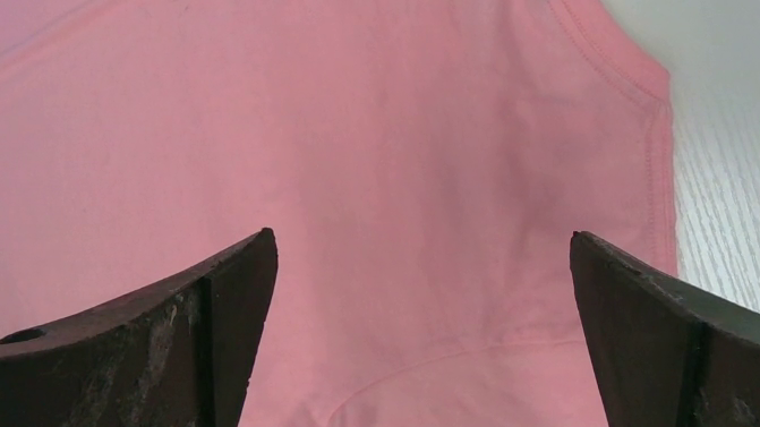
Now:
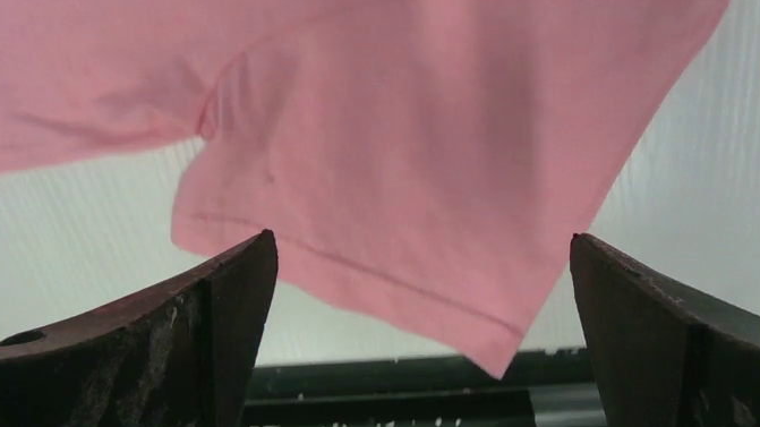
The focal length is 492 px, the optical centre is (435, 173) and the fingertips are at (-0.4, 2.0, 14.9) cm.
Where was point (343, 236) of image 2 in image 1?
out of view
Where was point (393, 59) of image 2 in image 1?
[442, 402]
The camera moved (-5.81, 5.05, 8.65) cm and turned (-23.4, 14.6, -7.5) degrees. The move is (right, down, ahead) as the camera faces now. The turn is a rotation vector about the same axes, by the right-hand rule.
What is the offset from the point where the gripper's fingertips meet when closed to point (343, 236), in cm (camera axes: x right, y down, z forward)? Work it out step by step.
In image 1: out of view, so can't triangulate
Depth by eye: about 22.0 cm
Right of the camera = (x - centre x) * depth / focal length = (343 - 435) * 22.0 / 492 = -4.1 cm
Down from the camera = (y - centre y) * depth / focal length = (236 - 173) * 22.0 / 492 = 2.8 cm
From the fingertips = (right, down, depth) - fingertips = (-4.1, 2.8, 22.0) - (-0.4, 2.0, 14.9) = (-3.7, 0.8, 7.1) cm
Between the fingers? no
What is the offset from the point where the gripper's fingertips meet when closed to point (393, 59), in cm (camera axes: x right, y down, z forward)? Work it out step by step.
In image 1: (442, 402)
Lens distortion: small
Without the rotation = (442, 402) rotated by (23.4, -14.6, 7.5) degrees = (303, 181)
Shift in y = 181 - 59 = 122 px
Pixels from centre = 181 - 173 = 8 px
Depth = (focal length * move down - pixels from centre * move ahead) / shift = (492 * 5.05 - 8 * 8.65) / 122 = (2484.6 - 69.2) / 122 = 2415.4 / 122 = 19.8 cm
Right of the camera = (x - centre x) * depth / focal length = (393 - 435) * 19.8 / 492 = -1.7 cm
Down from the camera = (y - centre y) * depth / focal length = (59 - 173) * 19.8 / 492 = -4.6 cm
From the fingertips = (right, down, depth) - fingertips = (-1.7, -4.6, 19.8) - (-0.4, 2.0, 14.9) = (-1.3, -6.6, 4.9) cm
Between the fingers? no
